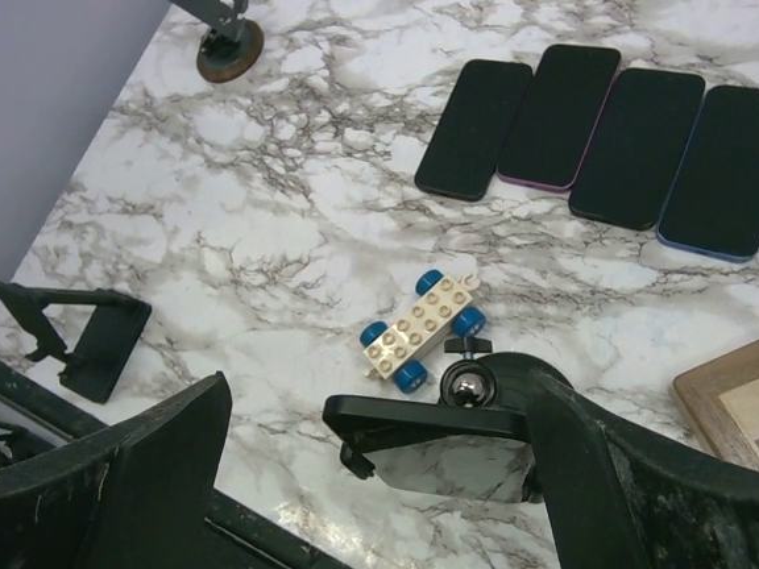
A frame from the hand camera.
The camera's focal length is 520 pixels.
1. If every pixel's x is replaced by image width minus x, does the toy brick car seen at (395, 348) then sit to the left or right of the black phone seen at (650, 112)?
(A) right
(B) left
(A)
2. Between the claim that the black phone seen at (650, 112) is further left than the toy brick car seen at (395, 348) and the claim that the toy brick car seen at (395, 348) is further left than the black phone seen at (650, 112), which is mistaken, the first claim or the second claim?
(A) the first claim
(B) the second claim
(A)
